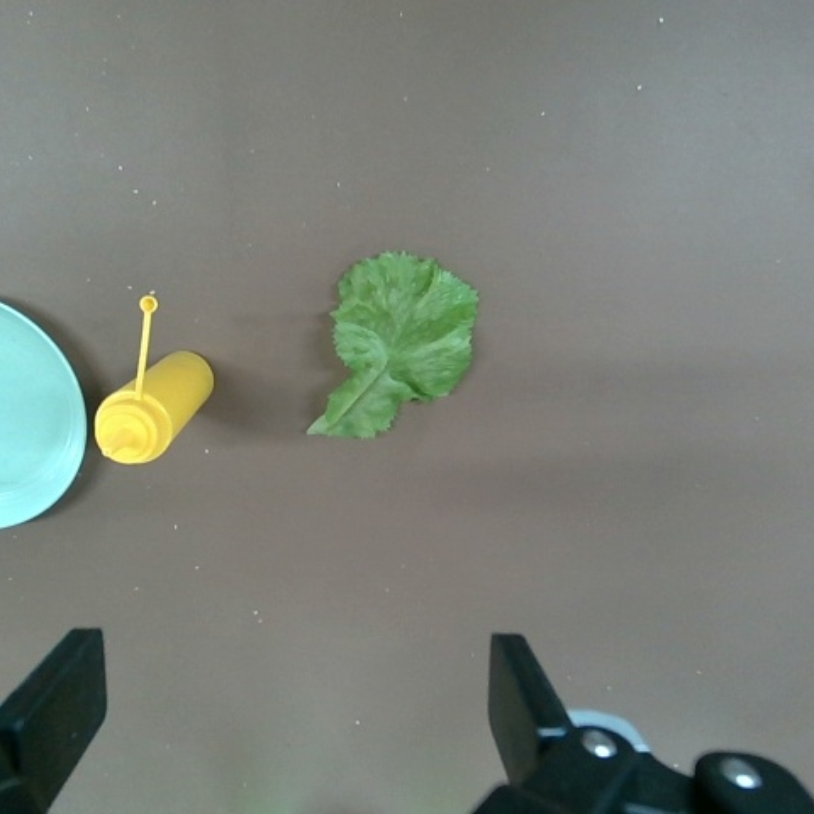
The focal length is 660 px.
(1) Someone told to hand over the left one of the yellow squeeze bottle near (141, 419) and the green lettuce leaf, as seen in this photo, gives the yellow squeeze bottle near (141, 419). Was that wrong?
Solution: no
(2) Suppose the yellow squeeze bottle near (141, 419) were carried across to the other side of the gripper. Would the gripper then be to the right of it, as the camera sees it?
Solution: no
(3) Which way, right or left, would I slide the gripper in a photo edit to move it toward the green lettuce leaf?
Solution: right
